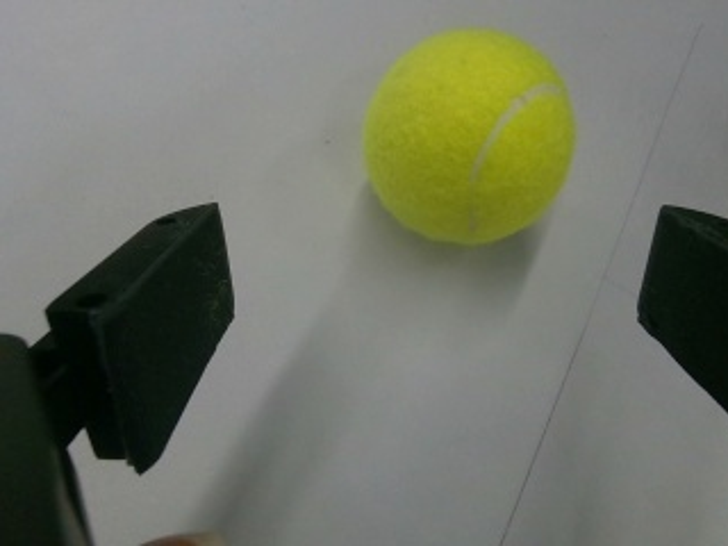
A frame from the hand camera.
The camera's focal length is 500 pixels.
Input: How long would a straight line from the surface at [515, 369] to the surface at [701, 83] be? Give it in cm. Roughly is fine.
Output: 20
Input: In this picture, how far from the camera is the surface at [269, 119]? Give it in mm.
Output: 195
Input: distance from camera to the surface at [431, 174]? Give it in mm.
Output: 135
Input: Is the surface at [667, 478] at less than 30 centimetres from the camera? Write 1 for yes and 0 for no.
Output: 1
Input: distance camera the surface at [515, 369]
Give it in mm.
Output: 161
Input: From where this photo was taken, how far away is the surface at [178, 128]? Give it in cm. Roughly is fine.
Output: 19
